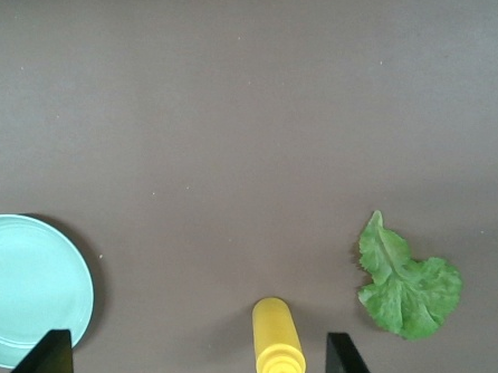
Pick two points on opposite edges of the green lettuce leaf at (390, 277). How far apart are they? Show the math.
Actual size ~ 13.5 cm
Edges: (361, 255), (444, 317)
Size in pixels = sqrt((444 - 361)**2 + (317 - 255)**2) = 104 px
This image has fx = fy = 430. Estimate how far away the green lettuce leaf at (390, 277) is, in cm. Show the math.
Depth = focal length * actual size / size in pixels = 430 * 13.5 / 104 = 55.8 cm
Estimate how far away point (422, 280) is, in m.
0.531
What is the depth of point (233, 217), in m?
0.538
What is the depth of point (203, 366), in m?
0.562
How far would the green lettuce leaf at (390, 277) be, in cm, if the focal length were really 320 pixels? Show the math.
Depth = focal length * actual size / size in pixels = 320 * 13.5 / 104 = 41.5 cm
